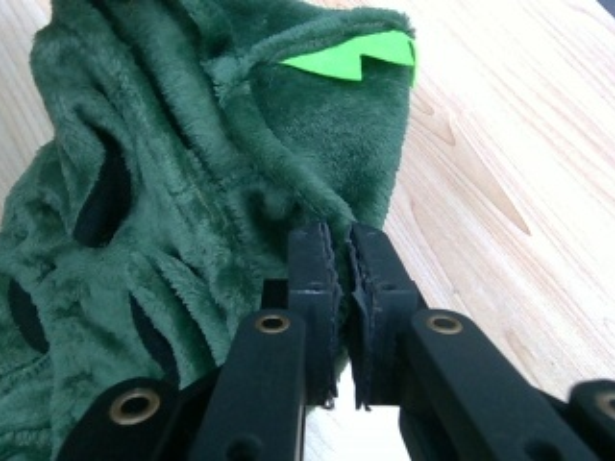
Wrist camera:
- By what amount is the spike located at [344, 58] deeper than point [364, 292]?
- About 2.3cm.
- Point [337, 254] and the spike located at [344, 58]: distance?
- About 4.9cm.
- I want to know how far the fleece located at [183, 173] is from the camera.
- About 12.6cm.
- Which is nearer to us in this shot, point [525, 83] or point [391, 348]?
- Point [391, 348].
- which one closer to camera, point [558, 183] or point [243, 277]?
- Point [243, 277].
